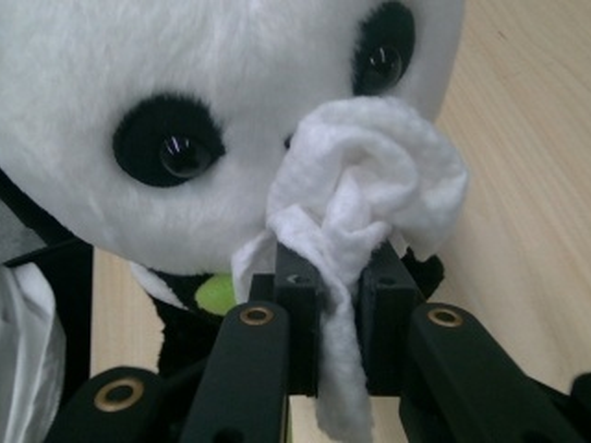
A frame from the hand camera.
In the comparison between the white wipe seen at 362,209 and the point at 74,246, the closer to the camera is the white wipe seen at 362,209.
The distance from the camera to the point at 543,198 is 25.1 cm.
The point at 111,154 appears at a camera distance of 10.0 cm.
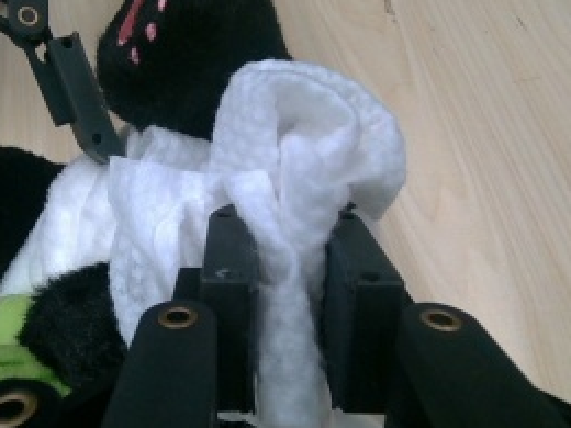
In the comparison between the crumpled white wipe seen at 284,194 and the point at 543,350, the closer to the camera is the crumpled white wipe seen at 284,194.
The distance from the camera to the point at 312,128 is 9.2 cm.
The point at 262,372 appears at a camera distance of 8.6 cm.
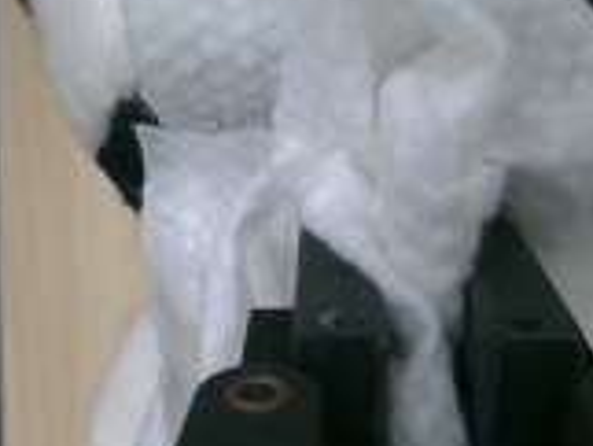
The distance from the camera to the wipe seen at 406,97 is 8.5 cm.
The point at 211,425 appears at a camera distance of 6.7 cm.
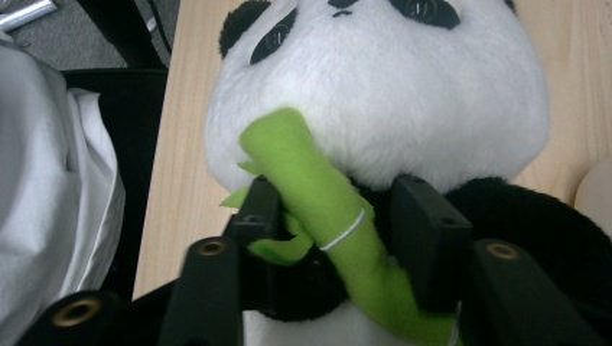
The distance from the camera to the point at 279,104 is 9.7 cm.
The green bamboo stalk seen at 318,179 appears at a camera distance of 7.8 cm.
